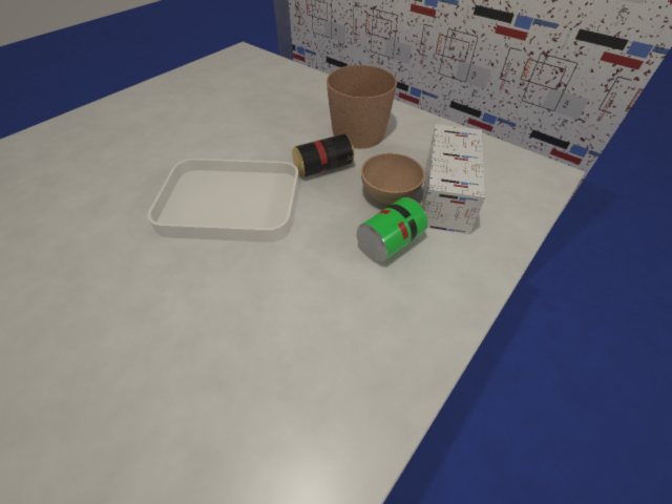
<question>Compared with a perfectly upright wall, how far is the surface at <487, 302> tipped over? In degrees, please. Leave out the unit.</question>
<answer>90</answer>
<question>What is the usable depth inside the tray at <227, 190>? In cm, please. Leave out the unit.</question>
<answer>2.7</answer>
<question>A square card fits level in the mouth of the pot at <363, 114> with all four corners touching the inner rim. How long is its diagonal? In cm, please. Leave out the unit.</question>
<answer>14.8</answer>
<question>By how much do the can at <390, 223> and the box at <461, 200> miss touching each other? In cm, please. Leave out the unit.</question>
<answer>1.8</answer>
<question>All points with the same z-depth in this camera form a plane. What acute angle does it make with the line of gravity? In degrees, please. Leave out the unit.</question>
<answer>50</answer>
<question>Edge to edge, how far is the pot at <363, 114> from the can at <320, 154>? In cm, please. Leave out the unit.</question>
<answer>2.5</answer>
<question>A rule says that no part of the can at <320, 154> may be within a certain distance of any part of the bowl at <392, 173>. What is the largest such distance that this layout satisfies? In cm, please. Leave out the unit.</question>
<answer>5.4</answer>
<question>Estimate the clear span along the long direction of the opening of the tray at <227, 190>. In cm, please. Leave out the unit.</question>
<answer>25.3</answer>
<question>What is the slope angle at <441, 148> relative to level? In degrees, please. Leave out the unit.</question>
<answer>0</answer>
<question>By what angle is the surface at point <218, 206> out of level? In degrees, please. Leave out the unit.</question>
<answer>0</answer>
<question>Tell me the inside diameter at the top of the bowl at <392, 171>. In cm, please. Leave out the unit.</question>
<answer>11.6</answer>
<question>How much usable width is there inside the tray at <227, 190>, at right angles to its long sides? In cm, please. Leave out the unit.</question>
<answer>19.0</answer>
